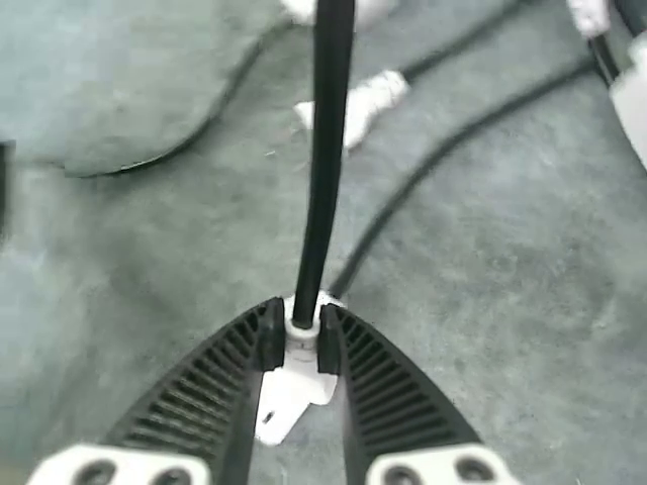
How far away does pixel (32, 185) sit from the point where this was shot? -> ~0.189 m
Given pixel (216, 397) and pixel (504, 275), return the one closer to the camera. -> pixel (216, 397)
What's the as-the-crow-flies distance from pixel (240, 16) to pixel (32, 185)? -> ~0.109 m
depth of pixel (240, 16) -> ~0.177 m
